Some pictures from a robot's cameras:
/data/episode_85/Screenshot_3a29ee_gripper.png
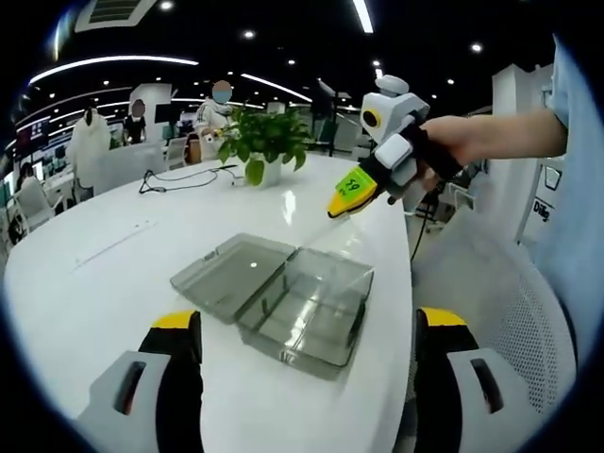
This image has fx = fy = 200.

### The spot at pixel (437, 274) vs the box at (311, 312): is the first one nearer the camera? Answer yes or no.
No

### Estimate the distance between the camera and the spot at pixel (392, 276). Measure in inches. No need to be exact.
13

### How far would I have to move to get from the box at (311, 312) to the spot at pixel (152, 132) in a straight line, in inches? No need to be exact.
166

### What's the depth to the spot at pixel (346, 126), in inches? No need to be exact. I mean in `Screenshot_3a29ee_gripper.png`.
199

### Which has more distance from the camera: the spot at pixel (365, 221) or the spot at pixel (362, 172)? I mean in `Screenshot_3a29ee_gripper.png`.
spot at pixel (365, 221)

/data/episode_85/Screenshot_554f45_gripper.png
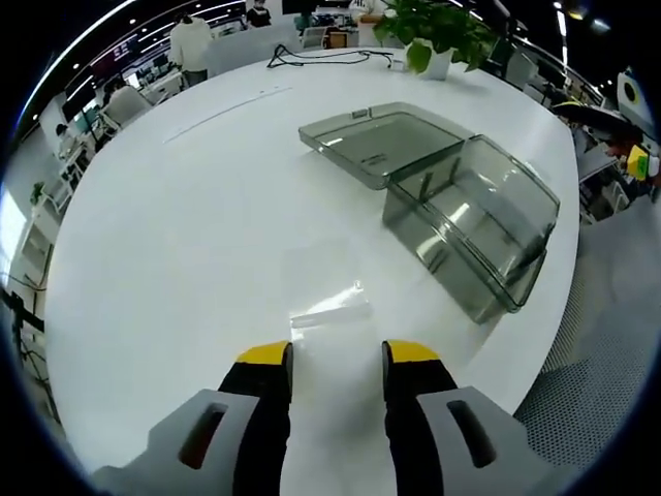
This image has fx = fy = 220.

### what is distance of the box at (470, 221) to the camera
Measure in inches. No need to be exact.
7

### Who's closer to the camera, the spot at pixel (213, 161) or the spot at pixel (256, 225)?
spot at pixel (256, 225)

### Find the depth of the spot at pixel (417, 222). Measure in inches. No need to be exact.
5

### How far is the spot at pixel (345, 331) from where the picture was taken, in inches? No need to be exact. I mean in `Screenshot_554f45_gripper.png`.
5

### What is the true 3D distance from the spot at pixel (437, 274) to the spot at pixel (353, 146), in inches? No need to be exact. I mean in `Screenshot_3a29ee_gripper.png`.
217

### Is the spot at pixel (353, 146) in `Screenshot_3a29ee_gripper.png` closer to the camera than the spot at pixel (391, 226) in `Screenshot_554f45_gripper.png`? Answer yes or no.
No

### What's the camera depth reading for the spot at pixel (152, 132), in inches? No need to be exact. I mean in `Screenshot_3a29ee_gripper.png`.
103

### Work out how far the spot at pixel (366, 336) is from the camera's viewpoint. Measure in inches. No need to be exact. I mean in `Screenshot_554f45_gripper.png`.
5

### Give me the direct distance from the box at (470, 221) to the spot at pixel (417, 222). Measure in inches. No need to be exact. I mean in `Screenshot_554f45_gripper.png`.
3

